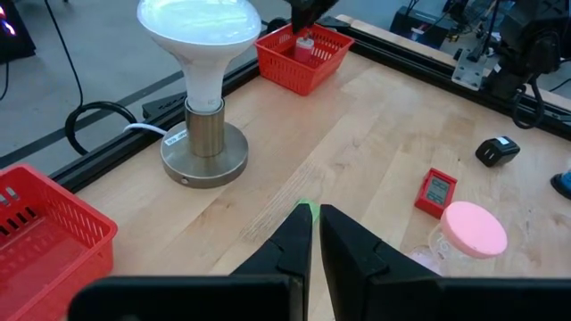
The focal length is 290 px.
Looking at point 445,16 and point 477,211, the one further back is point 445,16.
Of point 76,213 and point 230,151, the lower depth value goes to point 76,213.
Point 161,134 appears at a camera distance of 0.336 m.
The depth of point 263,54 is 0.440 m.
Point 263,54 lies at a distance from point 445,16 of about 3.298 m.
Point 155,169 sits 0.318 m from the camera.
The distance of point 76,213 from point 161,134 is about 0.135 m.
